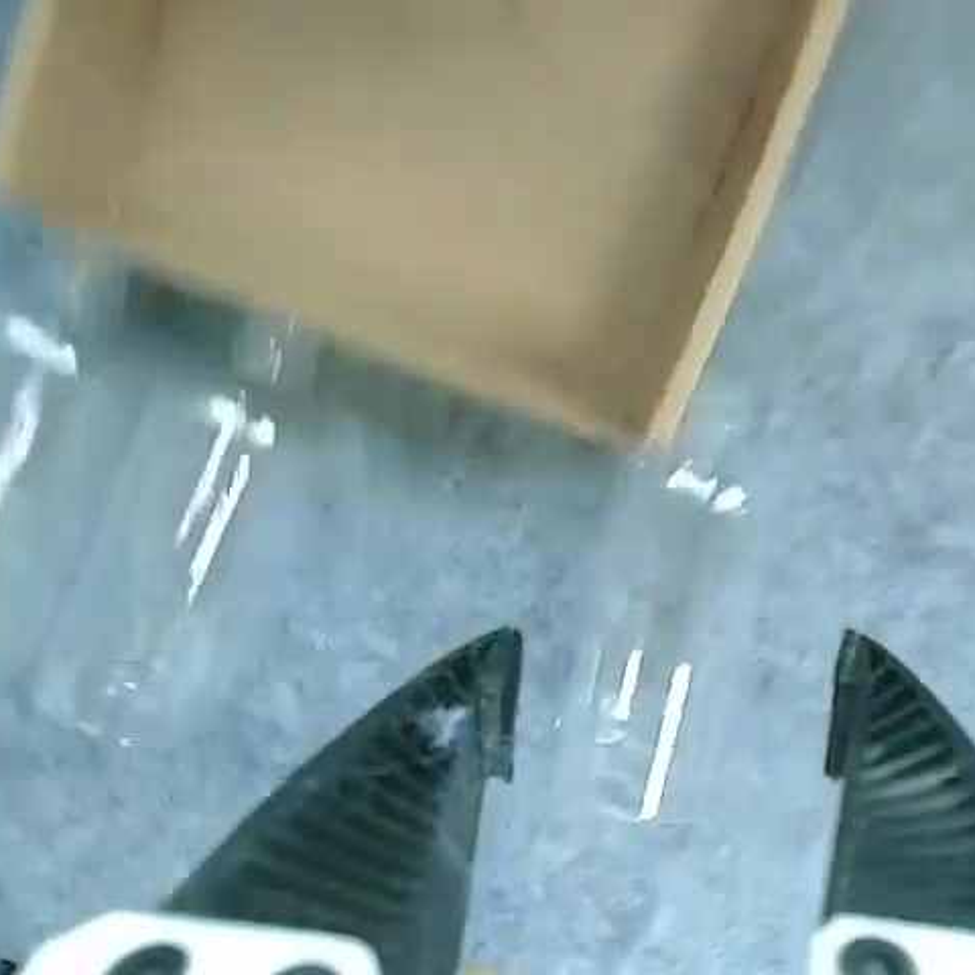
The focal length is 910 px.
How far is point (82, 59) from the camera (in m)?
0.197
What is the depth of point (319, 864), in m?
0.085
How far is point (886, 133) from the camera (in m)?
0.232
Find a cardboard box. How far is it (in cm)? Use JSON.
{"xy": [510, 193], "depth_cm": 23.1}
